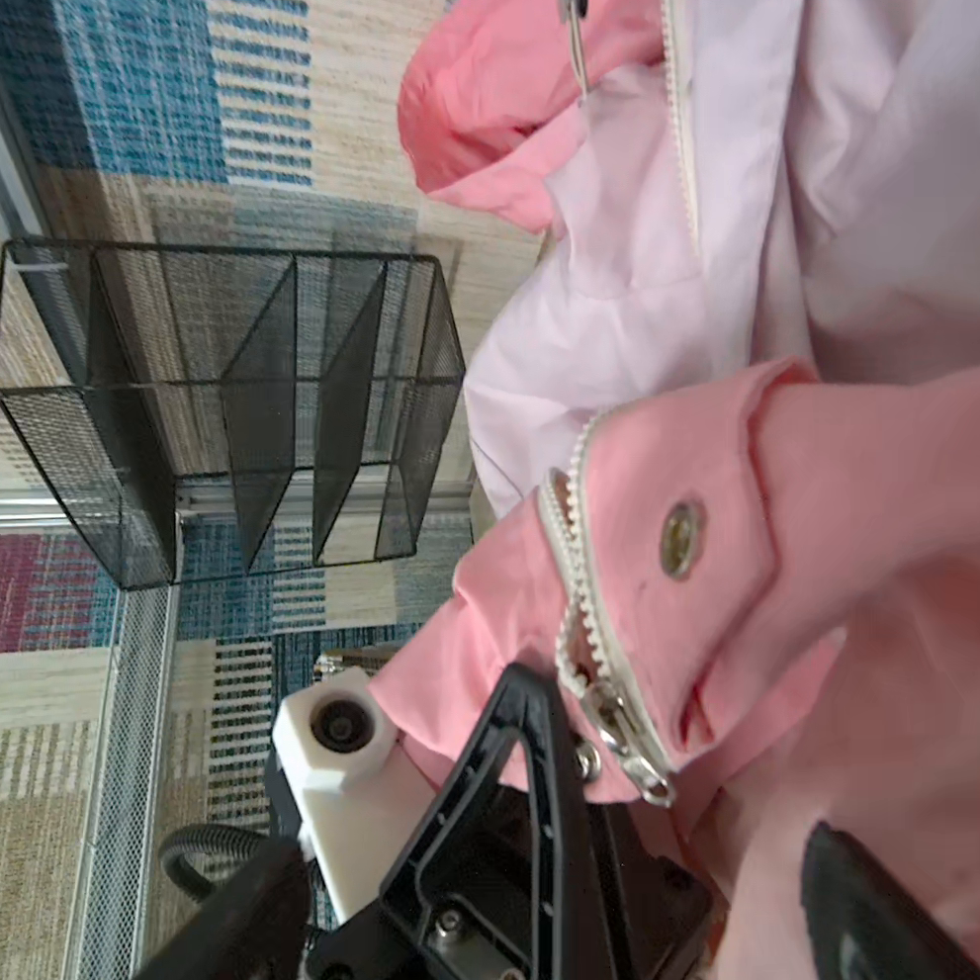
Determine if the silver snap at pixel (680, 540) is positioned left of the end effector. No.
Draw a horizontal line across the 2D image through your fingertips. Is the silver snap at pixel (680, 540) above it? Yes.
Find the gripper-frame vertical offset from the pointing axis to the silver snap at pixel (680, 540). 3cm up.
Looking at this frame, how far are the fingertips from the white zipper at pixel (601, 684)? 5cm.
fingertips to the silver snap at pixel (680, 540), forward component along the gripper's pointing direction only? 4cm.
